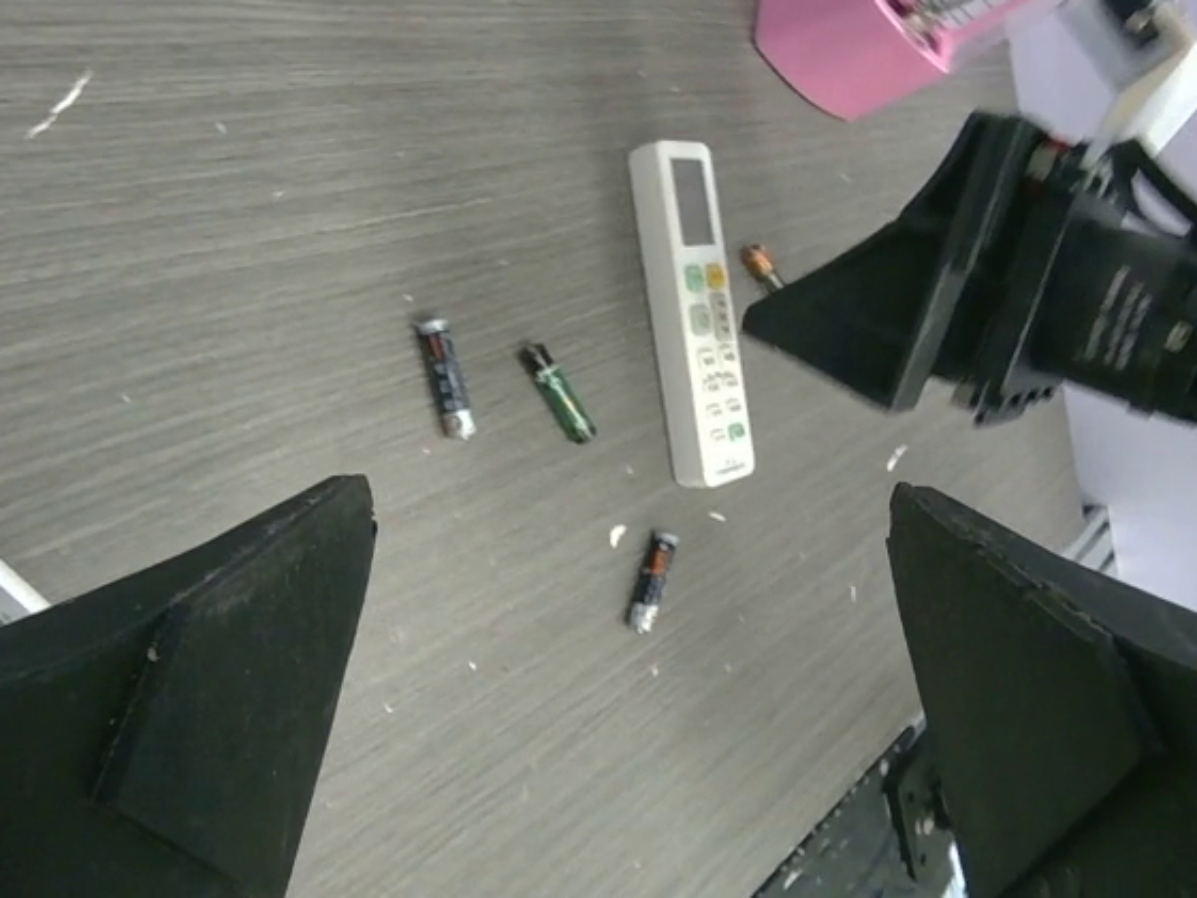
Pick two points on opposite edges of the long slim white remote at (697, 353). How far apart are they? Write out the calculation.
Actual size ≈ 14.8 cm
Endpoints: (668, 142), (716, 485)
Size in the image = sqrt((716 - 668)^2 + (485 - 142)^2) = 346 px
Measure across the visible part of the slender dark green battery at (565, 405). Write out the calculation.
Actual size ≈ 4.4 cm
Endpoints: (530, 346), (586, 439)
Size in the image = sqrt((586 - 530)^2 + (439 - 346)^2) = 109 px
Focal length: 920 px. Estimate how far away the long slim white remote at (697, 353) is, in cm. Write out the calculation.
Distance from the camera = focal length * actual size / size in the image = 920 * 14.8 / 346 = 39.4 cm
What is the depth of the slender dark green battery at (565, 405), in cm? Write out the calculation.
Distance from the camera = focal length * actual size / size in the image = 920 * 4.4 / 109 = 37.1 cm
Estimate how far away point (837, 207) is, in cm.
52.2
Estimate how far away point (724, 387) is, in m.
0.407
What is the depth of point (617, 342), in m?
0.389
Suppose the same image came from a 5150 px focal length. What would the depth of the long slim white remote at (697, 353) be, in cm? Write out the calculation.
Distance from the camera = focal length * actual size / size in the image = 5150 * 14.8 / 346 = 220.3 cm
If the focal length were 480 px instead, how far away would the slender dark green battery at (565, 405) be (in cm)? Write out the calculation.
Distance from the camera = focal length * actual size / size in the image = 480 * 4.4 / 109 = 19.4 cm
